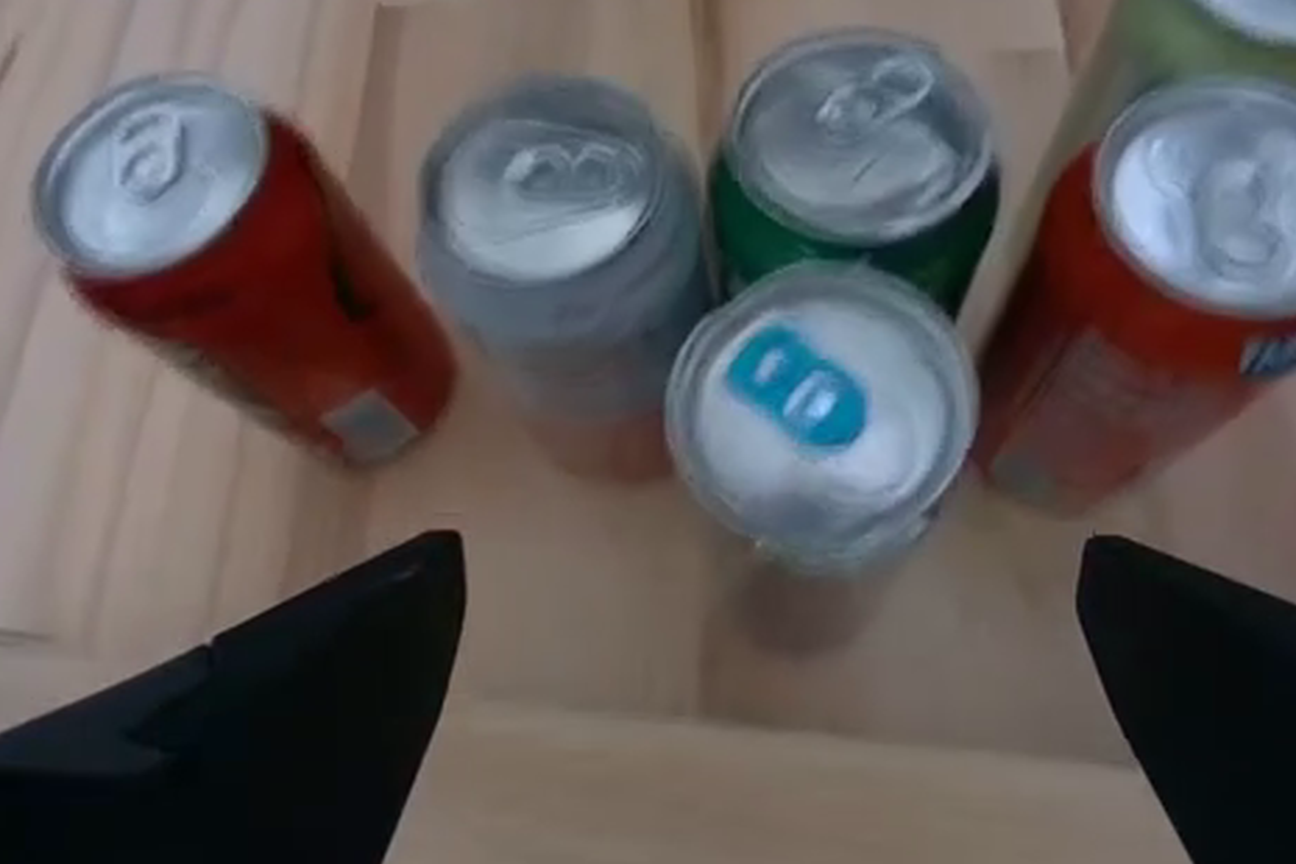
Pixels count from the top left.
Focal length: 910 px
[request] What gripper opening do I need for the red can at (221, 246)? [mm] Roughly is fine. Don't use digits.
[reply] sixty-one millimetres
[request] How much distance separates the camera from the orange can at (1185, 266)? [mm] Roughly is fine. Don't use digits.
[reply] one hundred seventy-three millimetres
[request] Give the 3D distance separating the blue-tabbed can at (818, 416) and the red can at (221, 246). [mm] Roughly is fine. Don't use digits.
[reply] one hundred thirty-nine millimetres
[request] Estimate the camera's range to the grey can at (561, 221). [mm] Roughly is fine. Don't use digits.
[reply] one hundred ninety-two millimetres
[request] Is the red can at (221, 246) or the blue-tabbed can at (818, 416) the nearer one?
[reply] the blue-tabbed can
